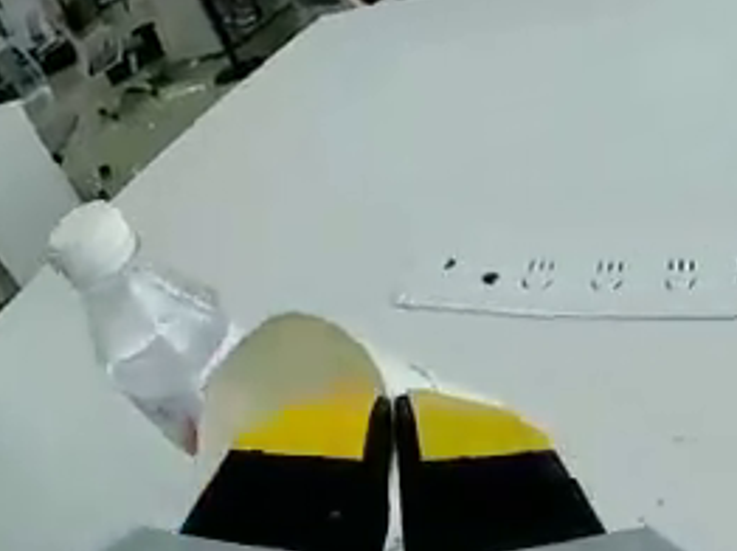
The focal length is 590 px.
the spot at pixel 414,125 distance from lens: 57 centimeters
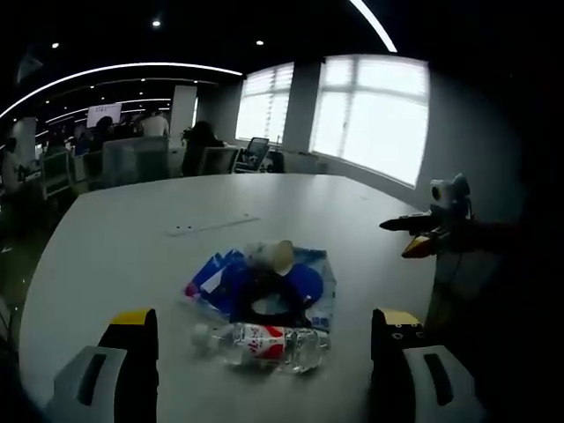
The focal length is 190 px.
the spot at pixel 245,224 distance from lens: 54 centimeters
